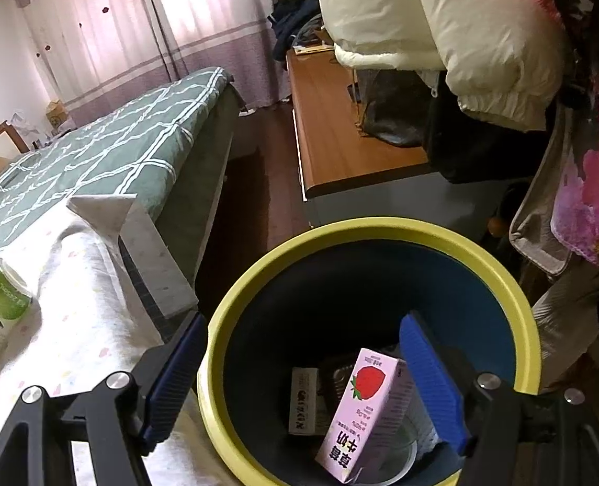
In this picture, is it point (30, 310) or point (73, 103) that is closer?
point (30, 310)

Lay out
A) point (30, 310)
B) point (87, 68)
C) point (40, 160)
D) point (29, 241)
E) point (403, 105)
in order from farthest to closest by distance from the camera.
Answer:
point (87, 68) → point (40, 160) → point (403, 105) → point (29, 241) → point (30, 310)

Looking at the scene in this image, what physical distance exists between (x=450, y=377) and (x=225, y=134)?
1.705 m

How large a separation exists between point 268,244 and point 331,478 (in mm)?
1283

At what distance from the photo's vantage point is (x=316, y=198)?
0.575 meters

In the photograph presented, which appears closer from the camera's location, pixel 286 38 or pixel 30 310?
pixel 30 310

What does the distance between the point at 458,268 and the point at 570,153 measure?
13.7cm

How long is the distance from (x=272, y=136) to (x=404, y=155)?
186.4 cm

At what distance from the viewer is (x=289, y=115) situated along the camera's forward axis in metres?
2.460

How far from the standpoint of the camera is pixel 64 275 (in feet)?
0.802

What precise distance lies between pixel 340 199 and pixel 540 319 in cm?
39.1

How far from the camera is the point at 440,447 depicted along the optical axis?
24.4 cm

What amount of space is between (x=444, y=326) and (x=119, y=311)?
0.945ft

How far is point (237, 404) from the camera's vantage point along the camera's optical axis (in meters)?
0.219

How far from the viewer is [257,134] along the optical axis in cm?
238.6

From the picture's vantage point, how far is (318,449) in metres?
0.272

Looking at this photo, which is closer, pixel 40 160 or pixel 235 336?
pixel 235 336

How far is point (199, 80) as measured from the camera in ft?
5.270

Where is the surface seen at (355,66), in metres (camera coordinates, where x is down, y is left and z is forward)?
(-0.179, -0.057, 0.287)

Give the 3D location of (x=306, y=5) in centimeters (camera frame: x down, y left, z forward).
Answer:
(-161.8, -4.3, 175.8)

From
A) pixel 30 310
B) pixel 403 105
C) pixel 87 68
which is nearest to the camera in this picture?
pixel 30 310

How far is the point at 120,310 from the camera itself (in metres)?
0.221

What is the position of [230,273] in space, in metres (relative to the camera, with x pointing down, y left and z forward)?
(0.137, 0.305, 1.410)
